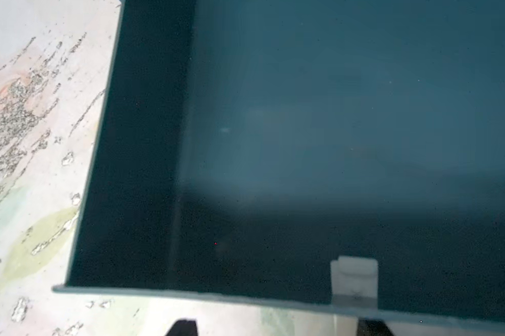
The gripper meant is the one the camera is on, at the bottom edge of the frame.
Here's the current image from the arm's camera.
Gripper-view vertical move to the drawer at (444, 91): Up.
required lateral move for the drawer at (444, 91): Right.
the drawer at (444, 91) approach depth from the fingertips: 0.078 m.
